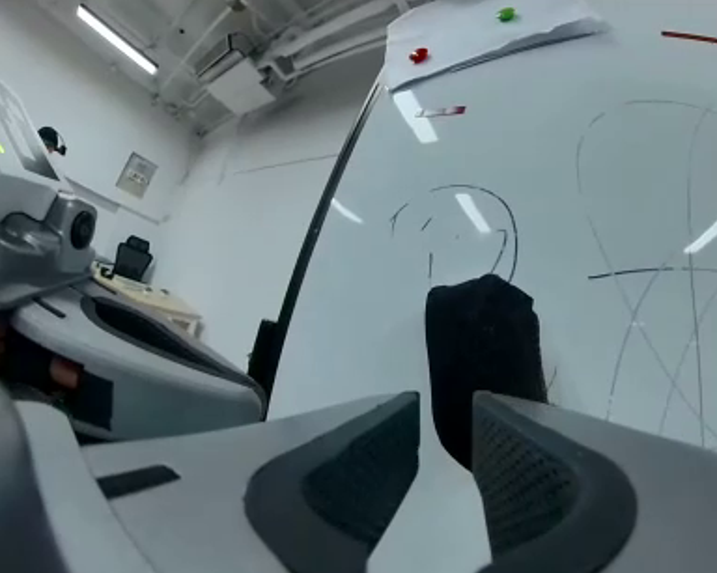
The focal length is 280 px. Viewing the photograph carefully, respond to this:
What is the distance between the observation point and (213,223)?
2794mm

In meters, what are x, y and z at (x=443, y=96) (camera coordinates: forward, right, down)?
(0.281, 0.090, -0.229)

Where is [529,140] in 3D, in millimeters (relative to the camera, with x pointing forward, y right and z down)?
(202, 149, -133)

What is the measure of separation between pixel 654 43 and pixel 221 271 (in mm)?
2670

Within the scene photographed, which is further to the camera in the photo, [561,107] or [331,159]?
[331,159]

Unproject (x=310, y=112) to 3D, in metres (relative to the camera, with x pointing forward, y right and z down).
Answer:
(2.302, -0.495, -1.507)

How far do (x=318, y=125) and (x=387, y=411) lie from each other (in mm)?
2478

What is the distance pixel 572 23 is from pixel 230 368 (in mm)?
451

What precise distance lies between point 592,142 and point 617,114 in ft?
0.14

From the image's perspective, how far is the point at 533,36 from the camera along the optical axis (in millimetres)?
210

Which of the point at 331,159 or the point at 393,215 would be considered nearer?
the point at 393,215

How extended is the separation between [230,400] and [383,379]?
14.3cm

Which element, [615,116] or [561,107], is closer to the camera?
[615,116]

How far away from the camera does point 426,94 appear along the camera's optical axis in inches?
11.77

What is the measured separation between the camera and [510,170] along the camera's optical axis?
208 millimetres

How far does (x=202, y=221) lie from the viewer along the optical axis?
119.33 inches

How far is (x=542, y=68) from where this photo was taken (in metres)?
0.21

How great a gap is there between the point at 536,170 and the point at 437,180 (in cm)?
9.6

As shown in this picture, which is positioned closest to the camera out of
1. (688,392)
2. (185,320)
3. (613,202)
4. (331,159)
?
(688,392)

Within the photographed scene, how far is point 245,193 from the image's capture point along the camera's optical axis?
2.54 metres

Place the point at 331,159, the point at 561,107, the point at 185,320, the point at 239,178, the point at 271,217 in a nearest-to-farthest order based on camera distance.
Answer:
the point at 561,107
the point at 331,159
the point at 271,217
the point at 185,320
the point at 239,178

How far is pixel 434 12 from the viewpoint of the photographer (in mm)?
334

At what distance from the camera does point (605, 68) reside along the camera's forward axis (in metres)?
0.16
